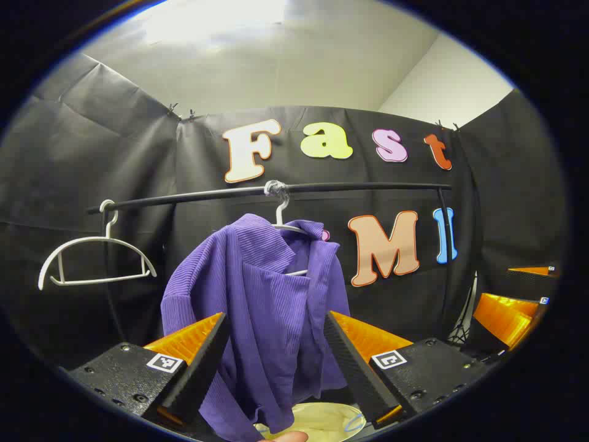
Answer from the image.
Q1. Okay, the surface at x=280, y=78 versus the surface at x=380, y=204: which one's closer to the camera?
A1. surface at x=380, y=204

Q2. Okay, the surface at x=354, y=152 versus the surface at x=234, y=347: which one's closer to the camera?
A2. surface at x=234, y=347

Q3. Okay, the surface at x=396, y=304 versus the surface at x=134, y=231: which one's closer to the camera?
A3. surface at x=134, y=231

